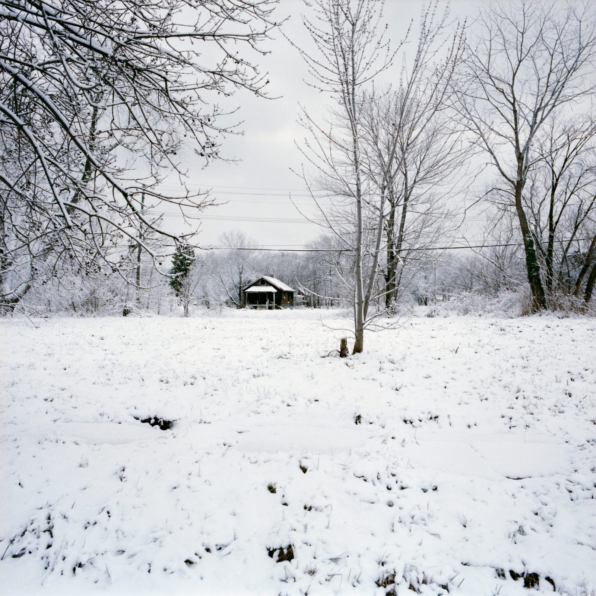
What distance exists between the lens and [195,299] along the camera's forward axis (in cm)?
4406

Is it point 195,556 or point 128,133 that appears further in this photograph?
point 128,133

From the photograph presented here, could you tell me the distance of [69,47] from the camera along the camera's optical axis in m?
2.95

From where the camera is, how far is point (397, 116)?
6156mm

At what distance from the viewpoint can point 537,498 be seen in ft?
9.91

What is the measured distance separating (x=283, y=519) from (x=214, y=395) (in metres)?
2.73

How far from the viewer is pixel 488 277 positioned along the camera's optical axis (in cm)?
2297

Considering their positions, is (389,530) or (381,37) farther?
(381,37)

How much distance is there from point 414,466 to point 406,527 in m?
0.83

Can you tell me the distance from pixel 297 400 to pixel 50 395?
13.1 feet

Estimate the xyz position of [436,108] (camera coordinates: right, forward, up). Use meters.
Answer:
(2.41, 5.55, 3.31)

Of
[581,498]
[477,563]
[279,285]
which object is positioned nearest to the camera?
[477,563]

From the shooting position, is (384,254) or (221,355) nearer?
(221,355)

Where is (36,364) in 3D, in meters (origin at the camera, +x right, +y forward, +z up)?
(-5.56, 6.75, -1.41)

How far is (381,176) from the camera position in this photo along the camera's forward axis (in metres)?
6.30

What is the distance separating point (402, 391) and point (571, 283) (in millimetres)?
15420

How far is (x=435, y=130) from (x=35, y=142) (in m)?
6.26

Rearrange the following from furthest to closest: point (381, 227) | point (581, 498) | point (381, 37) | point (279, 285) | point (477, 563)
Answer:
point (279, 285), point (381, 227), point (381, 37), point (581, 498), point (477, 563)

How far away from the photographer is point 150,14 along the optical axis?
3.27 metres

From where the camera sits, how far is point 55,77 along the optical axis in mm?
3281

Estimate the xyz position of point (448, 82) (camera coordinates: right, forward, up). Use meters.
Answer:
(2.47, 5.21, 3.53)

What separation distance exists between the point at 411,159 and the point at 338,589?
10580 millimetres

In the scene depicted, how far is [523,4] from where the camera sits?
40.4 feet
